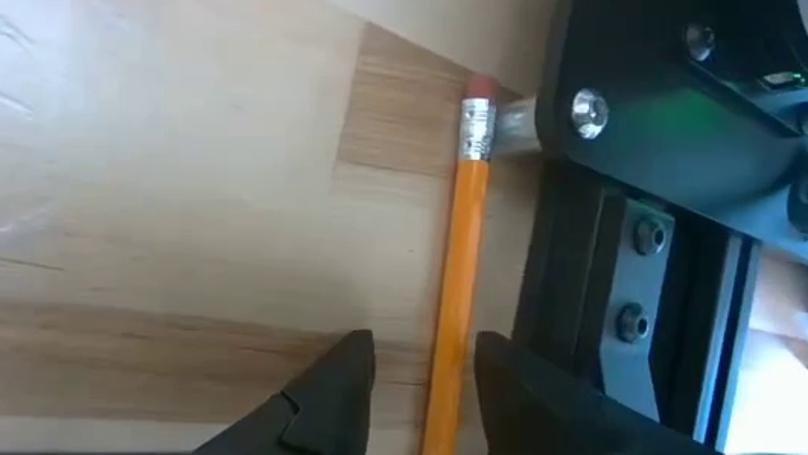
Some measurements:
Tell me which way, left or right, the TCP should go for the orange pencil @ (466, 218). To line up with the orange pencil @ (466, 218), the gripper must shift right.
Robot, how far up or down in your own frame do you need to shift to line up with the orange pencil @ (466, 218)? (in mm) The up/down move of the end effector in its own frame that lines it up with the orange pencil @ (466, 218) is 27 mm up.
How deep is the orange pencil @ (466, 218) relative to the fingertips, in the gripper's pointing direction? (in mm) Along the gripper's pointing direction, the orange pencil @ (466, 218) lies ahead of the fingertips by 13 mm.
